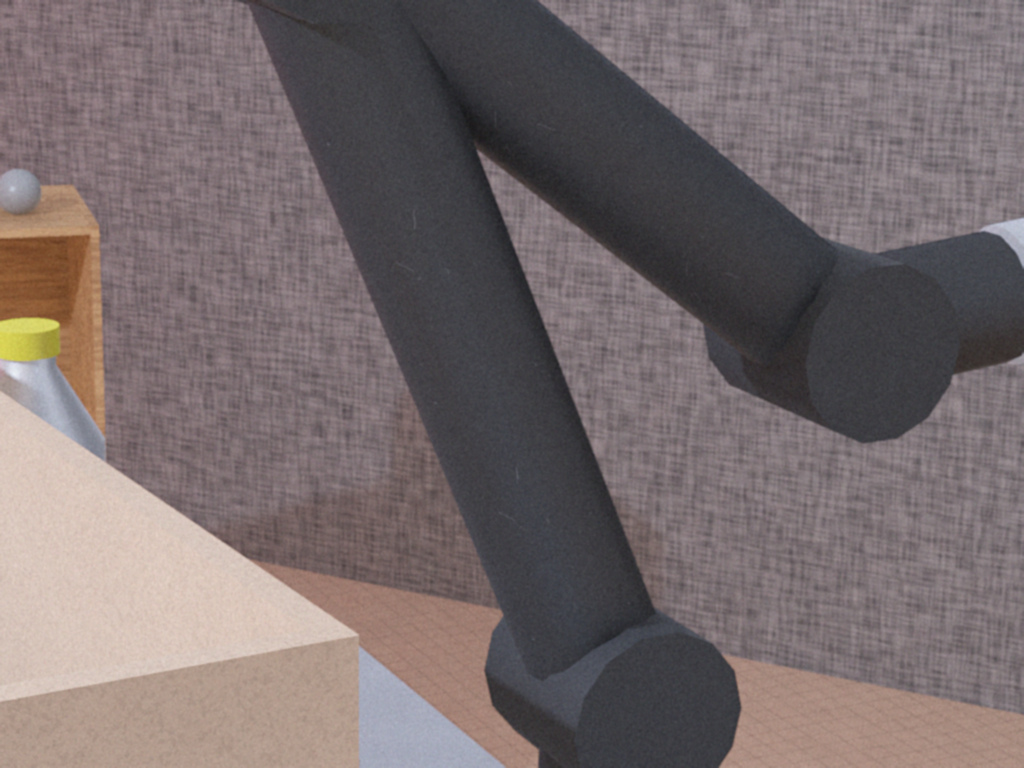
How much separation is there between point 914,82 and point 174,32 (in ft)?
4.224

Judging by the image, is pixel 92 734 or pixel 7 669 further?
pixel 7 669

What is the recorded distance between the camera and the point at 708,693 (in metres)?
0.836

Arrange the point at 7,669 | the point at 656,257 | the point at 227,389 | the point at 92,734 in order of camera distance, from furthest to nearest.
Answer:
the point at 227,389 → the point at 7,669 → the point at 656,257 → the point at 92,734

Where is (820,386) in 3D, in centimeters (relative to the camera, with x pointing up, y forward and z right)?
(-0.1, 84.8, 10.6)

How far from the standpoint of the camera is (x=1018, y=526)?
356.1 centimetres

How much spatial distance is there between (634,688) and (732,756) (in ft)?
8.801

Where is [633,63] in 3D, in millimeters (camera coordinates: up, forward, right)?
(479, 3701, 181)

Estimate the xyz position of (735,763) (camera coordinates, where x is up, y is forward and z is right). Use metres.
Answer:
(-0.526, 3.434, 0.310)

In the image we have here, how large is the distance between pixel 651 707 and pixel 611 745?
19 millimetres

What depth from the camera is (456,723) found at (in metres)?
3.562

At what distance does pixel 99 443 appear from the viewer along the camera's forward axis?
1.150 metres

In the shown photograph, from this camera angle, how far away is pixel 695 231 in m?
0.818

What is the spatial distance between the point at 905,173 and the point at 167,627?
9.484 feet

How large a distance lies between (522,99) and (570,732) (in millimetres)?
210

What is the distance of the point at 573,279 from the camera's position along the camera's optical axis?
3.831 meters

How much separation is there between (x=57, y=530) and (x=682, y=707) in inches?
8.51

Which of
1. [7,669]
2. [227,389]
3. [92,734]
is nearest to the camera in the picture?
[92,734]

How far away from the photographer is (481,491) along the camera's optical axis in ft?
2.634

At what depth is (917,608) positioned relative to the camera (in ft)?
12.028

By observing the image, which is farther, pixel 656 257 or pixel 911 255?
pixel 911 255

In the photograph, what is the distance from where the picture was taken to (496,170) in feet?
12.651
